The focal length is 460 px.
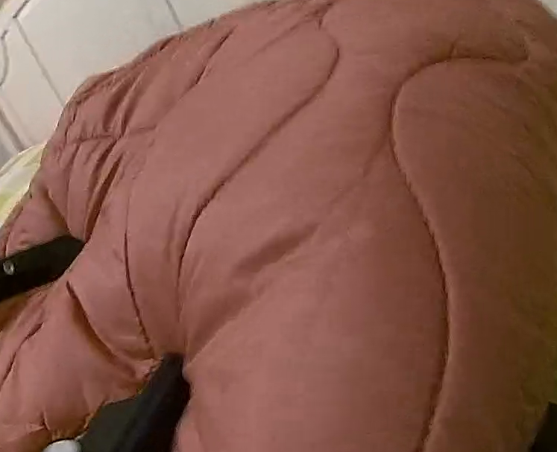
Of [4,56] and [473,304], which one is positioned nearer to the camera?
[473,304]

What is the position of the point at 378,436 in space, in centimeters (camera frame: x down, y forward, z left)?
(3.6, 7.0, -1.6)

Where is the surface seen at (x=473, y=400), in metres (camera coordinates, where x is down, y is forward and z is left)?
(0.032, 0.074, -0.035)

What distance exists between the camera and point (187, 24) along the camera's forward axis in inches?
45.48

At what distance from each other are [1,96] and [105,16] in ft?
2.40

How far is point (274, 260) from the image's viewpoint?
100 mm

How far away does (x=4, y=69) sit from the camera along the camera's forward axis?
147.9 cm

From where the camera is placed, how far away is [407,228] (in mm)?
93

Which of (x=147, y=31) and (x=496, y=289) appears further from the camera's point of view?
(x=147, y=31)

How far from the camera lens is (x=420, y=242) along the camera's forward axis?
9.1 cm

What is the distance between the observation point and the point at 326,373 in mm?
79

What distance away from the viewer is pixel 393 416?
0.07 metres

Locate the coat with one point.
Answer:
(340, 272)

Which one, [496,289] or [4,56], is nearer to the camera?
[496,289]

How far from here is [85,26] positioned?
1.25 metres

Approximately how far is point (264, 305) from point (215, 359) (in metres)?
0.02

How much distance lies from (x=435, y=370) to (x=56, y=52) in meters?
1.63

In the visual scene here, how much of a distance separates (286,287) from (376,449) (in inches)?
1.49
